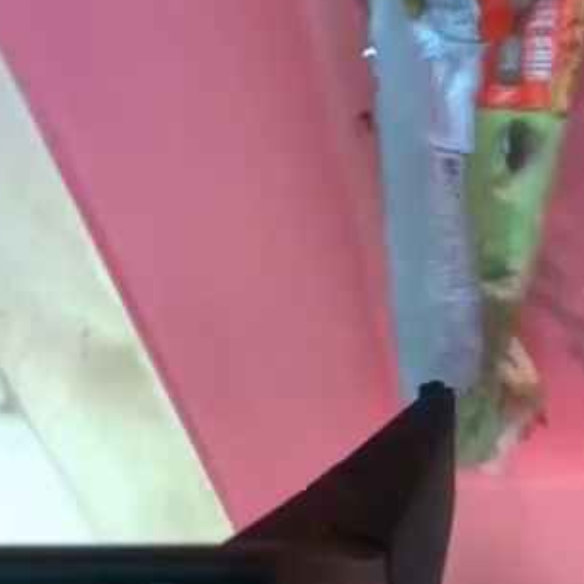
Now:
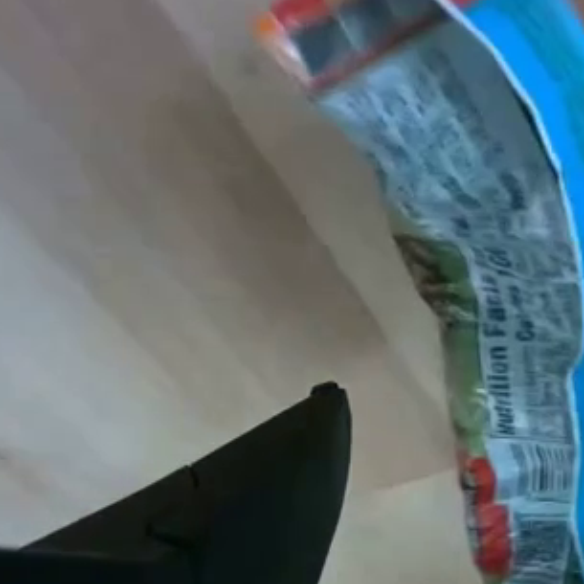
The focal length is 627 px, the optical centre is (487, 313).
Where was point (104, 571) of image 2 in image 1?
on the gripper
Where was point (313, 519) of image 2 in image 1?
on the gripper
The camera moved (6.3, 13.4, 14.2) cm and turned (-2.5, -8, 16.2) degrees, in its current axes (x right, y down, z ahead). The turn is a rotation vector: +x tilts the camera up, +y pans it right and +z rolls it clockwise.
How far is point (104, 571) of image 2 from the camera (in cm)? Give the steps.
Same point in image 1: it moves with the camera, so can't triangulate
Estimated depth ≈ 4.6 cm
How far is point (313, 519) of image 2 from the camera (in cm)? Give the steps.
Same point in image 1: it moves with the camera, so can't triangulate
Estimated depth ≈ 8.7 cm
